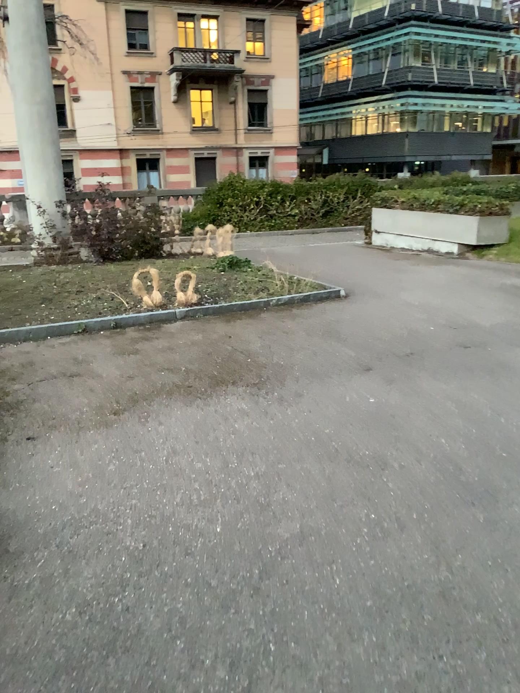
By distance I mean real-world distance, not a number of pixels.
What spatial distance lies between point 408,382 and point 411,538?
1581mm

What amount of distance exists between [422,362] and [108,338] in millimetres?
2519

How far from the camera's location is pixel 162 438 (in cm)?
308

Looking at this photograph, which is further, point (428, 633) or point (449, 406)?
point (449, 406)

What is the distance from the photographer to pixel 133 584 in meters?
2.03

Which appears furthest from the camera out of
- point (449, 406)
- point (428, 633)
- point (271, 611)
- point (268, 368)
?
point (268, 368)

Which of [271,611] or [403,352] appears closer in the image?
[271,611]

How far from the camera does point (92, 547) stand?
7.32 feet

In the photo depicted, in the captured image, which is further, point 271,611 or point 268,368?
point 268,368

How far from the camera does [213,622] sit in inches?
72.9

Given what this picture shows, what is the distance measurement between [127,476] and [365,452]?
116cm

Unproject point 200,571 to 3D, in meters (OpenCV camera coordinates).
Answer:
(-0.21, 0.84, 2.09)

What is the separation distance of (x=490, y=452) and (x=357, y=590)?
119cm

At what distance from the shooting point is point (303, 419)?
323 cm

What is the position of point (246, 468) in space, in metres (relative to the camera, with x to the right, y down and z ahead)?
(-0.06, 0.62, 2.75)

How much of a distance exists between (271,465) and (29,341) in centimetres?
286

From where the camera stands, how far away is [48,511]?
247cm

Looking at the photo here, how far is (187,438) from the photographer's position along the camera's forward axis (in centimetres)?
307

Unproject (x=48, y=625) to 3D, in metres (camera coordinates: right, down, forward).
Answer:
(-0.68, 0.93, 1.87)

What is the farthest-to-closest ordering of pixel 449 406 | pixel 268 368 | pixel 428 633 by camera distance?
pixel 268 368 > pixel 449 406 > pixel 428 633

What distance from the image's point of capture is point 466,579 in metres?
1.99

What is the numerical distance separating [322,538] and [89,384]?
2164 mm

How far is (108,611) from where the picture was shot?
191 centimetres
